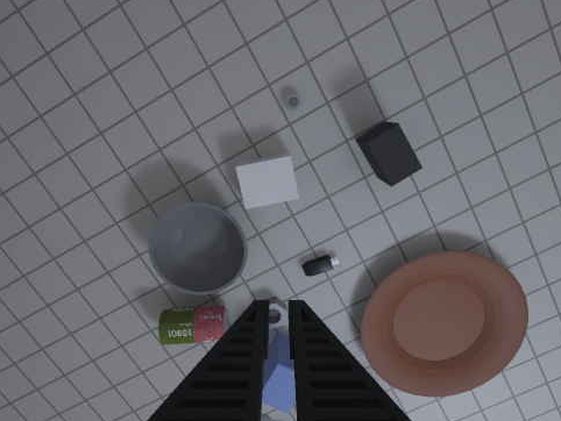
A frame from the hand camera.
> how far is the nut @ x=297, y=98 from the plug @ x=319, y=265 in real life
The estimated distance from the nut @ x=297, y=98 to the plug @ x=319, y=265 is 15.4 centimeters.
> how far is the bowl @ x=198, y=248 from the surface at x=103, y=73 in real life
The estimated distance from the bowl @ x=198, y=248 to the surface at x=103, y=73 is 17.2 centimeters.
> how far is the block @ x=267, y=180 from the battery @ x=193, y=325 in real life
The estimated distance from the block @ x=267, y=180 to the battery @ x=193, y=325 is 15.1 centimeters.
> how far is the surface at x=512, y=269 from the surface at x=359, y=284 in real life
The estimated distance from the surface at x=512, y=269 to the surface at x=359, y=284 is 15.0 centimeters.
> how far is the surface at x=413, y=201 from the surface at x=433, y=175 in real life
The estimated distance from the surface at x=413, y=201 to the surface at x=433, y=175 is 2.9 centimeters.
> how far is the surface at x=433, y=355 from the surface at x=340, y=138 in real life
The estimated distance from the surface at x=433, y=355 to the surface at x=340, y=138 is 24.5 centimeters.
